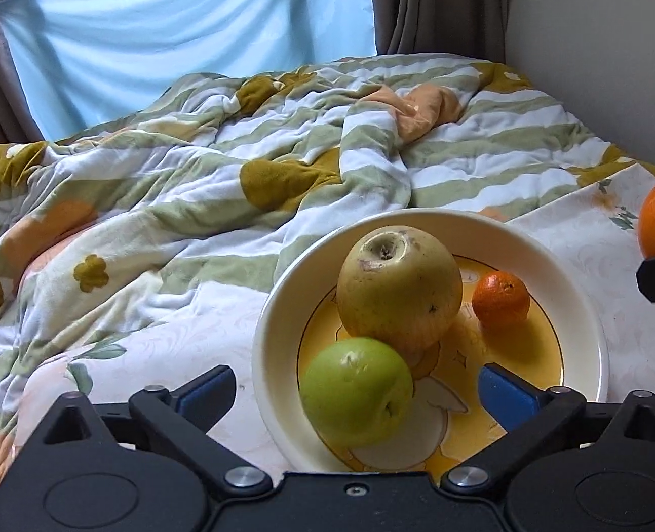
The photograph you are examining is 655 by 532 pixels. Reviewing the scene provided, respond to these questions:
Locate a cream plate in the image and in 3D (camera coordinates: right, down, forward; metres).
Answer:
[458,222], at (0.085, -0.029, 0.236)

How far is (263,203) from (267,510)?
54.9 centimetres

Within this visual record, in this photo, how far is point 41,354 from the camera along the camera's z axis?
458 mm

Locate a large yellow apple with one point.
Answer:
(399, 288)

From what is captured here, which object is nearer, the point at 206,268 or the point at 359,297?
the point at 359,297

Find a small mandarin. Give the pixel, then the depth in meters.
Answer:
[501,301], 0.191 meters

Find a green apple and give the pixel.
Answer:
(356,392)

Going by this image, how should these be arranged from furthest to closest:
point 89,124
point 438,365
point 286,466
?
point 89,124 > point 438,365 > point 286,466

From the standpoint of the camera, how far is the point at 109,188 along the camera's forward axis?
25.41 inches

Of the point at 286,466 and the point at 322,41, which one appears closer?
the point at 286,466

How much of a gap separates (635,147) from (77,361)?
1.07 metres

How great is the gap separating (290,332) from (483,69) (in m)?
0.96

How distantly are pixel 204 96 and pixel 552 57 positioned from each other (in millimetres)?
964

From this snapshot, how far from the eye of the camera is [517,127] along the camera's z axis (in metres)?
0.66

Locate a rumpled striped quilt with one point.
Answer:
[179,172]

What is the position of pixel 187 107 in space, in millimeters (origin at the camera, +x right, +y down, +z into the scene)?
(-362, -405, 862)

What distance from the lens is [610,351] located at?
0.19m

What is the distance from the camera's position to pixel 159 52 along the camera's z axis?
40.68 inches

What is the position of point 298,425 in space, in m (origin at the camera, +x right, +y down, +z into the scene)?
(-0.015, 0.078, 0.173)

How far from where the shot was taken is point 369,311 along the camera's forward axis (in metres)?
0.18

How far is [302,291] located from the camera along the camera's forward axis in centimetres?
22.4

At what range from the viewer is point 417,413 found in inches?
7.19
